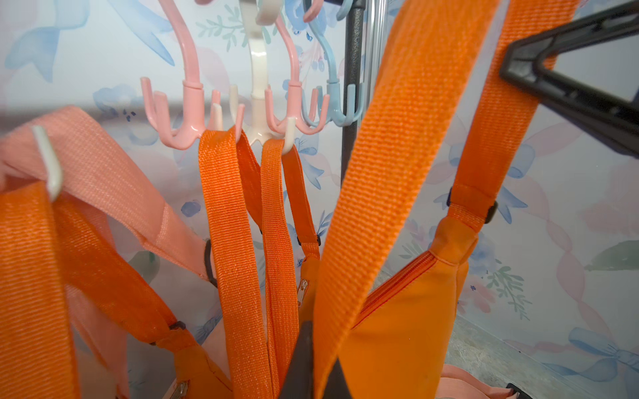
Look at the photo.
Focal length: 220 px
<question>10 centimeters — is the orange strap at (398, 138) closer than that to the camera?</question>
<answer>yes</answer>
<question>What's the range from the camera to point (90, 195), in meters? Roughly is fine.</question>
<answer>0.11 meters</answer>
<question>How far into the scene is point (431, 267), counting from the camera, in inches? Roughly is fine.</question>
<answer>8 inches</answer>
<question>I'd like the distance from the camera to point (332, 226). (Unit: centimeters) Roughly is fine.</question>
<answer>7 centimeters</answer>
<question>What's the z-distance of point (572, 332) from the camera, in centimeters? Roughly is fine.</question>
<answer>45 centimeters</answer>
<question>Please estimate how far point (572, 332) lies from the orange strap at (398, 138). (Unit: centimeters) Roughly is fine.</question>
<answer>69 centimeters</answer>
